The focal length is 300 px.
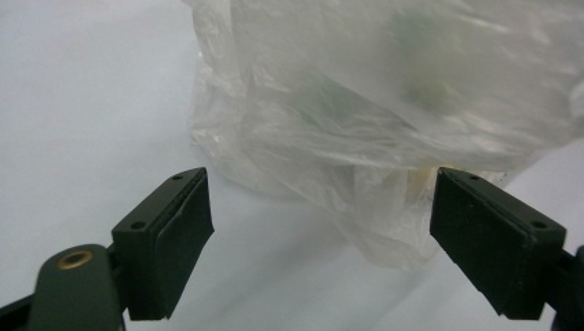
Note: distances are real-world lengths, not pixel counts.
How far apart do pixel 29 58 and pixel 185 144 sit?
0.138 meters

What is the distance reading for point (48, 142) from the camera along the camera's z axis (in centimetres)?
17.9

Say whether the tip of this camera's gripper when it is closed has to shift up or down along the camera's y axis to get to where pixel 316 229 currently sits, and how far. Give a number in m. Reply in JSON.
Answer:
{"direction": "down", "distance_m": 0.029}

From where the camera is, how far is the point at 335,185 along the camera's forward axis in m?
0.167

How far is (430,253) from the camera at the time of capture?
0.536ft

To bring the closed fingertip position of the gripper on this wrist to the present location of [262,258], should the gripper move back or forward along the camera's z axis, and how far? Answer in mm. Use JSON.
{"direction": "forward", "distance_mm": 44}

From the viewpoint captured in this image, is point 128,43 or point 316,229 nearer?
point 316,229

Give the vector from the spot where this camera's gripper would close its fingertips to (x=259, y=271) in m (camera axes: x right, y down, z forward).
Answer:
(-0.026, 0.047, 0.041)

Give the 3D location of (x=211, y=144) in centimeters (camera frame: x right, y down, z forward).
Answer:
(-5.0, -1.4, 18.7)

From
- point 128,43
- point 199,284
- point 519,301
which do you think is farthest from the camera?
point 128,43

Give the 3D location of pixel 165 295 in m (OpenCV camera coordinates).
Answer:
(-0.029, 0.030, 0.069)

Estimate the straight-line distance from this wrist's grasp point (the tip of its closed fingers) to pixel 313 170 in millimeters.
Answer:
56

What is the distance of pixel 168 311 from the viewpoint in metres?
0.071

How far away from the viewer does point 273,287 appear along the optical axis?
15.1 centimetres

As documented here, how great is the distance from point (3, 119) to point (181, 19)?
0.476 feet

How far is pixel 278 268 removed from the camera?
0.513 ft

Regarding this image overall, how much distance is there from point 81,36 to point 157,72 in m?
0.073

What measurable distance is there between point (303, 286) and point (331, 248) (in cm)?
2.5

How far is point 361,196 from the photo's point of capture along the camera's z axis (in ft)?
0.537

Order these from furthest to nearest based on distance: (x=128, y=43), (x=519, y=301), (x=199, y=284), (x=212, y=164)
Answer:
(x=128, y=43), (x=212, y=164), (x=199, y=284), (x=519, y=301)

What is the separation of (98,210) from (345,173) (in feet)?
0.447

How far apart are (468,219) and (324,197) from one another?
0.307 ft

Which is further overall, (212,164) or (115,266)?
(212,164)

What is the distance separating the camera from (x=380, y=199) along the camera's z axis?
163 millimetres

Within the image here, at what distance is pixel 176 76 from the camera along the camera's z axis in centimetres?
21.8

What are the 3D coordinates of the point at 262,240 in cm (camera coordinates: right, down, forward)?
(-1.6, 4.1, 16.3)
